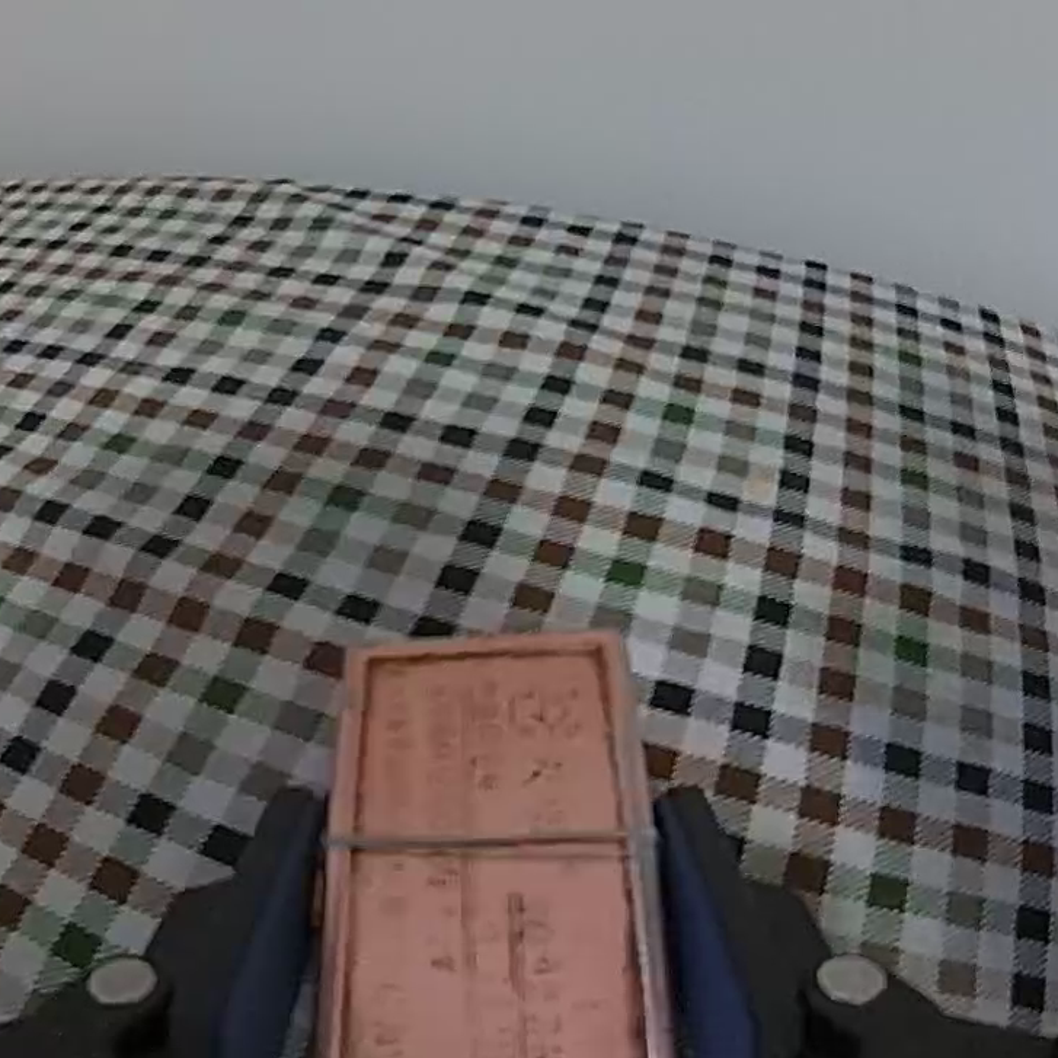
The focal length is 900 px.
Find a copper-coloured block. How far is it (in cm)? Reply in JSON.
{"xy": [491, 975], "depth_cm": 10.4}
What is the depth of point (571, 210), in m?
0.275
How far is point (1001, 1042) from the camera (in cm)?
7.2
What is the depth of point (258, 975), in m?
0.088
